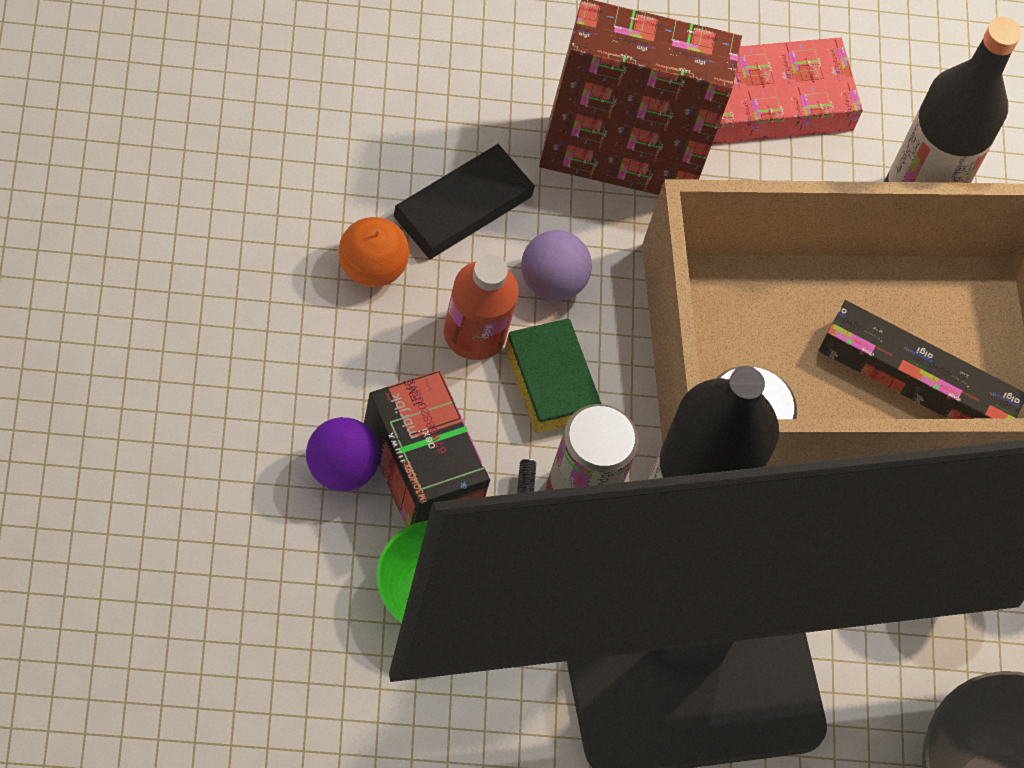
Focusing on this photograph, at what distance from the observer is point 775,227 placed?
2580 mm

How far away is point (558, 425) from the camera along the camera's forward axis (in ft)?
8.223

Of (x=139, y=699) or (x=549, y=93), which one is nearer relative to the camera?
(x=139, y=699)

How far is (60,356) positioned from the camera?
248.0cm

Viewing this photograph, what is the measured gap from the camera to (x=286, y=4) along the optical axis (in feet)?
8.821

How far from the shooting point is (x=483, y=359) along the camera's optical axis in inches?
99.86

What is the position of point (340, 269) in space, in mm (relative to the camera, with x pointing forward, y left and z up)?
(2560, 162, 108)

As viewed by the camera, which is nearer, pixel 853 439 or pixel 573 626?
pixel 573 626

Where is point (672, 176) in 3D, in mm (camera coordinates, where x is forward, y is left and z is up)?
(2611, -154, 199)

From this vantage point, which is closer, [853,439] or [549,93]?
[853,439]

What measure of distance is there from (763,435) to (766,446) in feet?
0.045

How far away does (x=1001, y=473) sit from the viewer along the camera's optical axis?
2.105 metres

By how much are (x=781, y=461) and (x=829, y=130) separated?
40.6 centimetres

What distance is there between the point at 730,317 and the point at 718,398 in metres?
0.370

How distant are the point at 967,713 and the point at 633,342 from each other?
467 mm

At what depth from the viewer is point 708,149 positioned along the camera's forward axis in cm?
255.9

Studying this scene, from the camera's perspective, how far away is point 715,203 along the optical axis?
8.306 ft
